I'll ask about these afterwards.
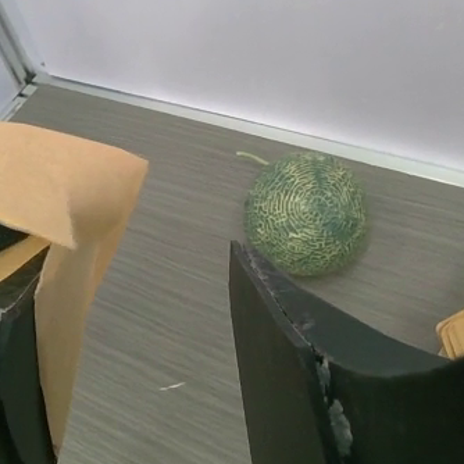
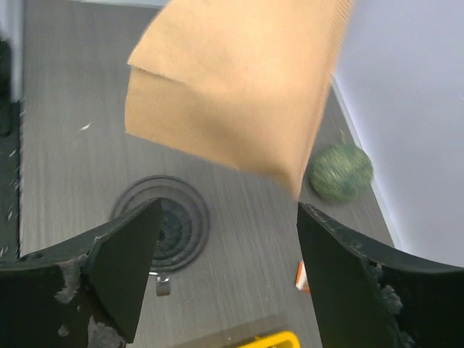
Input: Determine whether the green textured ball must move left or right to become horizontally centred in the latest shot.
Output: left
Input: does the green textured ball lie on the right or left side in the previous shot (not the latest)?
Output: right
